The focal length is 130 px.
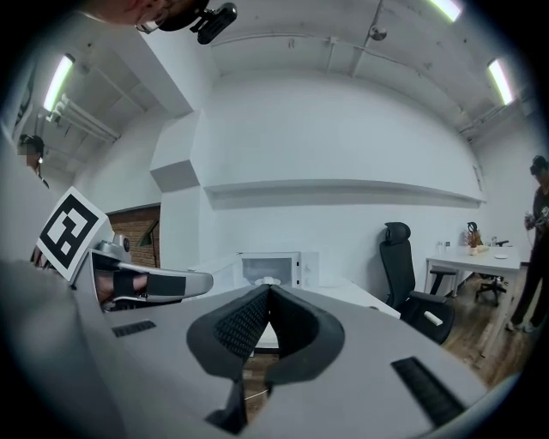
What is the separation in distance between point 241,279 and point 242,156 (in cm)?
81.5

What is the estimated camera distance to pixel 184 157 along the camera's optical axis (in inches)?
28.21

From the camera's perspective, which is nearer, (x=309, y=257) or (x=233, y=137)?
(x=309, y=257)

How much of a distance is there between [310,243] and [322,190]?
1.377ft

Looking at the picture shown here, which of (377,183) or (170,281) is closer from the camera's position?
(170,281)

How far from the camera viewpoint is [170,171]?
75.1 centimetres

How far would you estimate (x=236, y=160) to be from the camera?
87.8 cm

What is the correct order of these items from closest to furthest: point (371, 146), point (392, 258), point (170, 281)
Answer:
point (170, 281), point (392, 258), point (371, 146)

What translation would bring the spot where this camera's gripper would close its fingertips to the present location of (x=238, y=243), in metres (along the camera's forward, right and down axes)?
(0.865, -0.268, 0.137)

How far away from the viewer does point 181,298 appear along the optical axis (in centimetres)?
10.6

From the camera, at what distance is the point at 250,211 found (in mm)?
992

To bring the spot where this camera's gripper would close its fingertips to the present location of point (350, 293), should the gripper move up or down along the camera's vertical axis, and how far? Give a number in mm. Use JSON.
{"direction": "down", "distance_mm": 370}

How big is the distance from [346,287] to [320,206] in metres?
0.603

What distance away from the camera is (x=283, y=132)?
888 mm

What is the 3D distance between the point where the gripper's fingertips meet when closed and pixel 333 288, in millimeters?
804

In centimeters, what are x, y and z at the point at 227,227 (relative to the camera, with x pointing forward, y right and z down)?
(98.8, -36.2, 7.2)

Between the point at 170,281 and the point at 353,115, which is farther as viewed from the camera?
the point at 353,115

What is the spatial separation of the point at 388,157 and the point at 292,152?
2.775 ft

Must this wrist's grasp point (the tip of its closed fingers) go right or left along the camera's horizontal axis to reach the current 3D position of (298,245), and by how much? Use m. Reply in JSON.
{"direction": "right", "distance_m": 0.196}

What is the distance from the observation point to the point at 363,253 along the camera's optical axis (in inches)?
35.79

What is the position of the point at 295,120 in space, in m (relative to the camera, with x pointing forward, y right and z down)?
(0.898, 0.177, -0.798)

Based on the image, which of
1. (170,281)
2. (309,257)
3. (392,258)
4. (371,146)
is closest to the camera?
(170,281)

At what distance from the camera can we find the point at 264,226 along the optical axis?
0.973m

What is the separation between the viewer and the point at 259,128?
902mm

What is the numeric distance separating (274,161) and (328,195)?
19.32 inches

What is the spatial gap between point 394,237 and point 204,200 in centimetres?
148.3

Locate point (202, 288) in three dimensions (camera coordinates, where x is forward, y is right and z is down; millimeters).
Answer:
(129, -82, 81)
